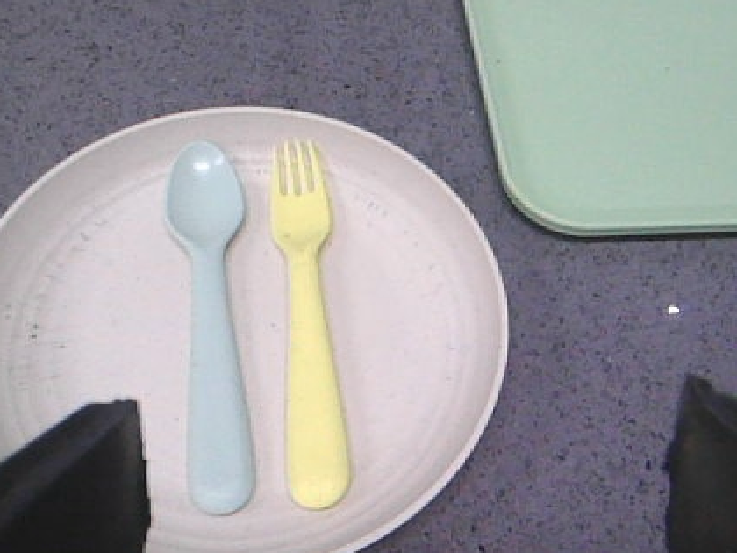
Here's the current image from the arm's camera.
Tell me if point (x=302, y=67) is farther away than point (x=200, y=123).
Yes
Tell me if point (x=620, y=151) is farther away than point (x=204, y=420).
Yes
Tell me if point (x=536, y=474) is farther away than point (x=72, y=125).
No
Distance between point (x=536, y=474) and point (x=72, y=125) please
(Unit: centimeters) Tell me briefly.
approx 25.9 centimetres
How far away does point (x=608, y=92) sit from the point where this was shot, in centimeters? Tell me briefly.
Depth: 43.5 centimetres.
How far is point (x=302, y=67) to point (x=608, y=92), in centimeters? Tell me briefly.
approx 15.6 centimetres
